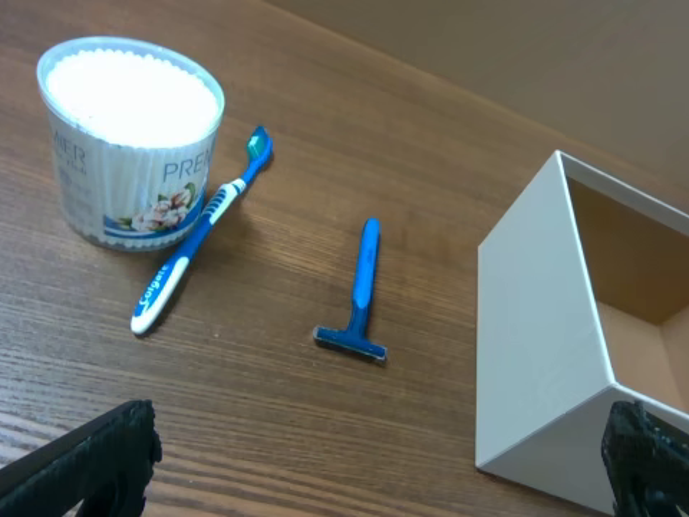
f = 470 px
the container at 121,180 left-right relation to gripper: Left.
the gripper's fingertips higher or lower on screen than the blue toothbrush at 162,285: Lower.
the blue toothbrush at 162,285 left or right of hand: Left.
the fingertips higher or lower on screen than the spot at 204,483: Higher.
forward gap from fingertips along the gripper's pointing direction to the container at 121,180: 0.140 metres.
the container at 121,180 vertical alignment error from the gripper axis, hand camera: Up 0.010 metres.
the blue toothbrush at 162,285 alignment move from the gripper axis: Left 0.113 metres and down 0.046 metres.
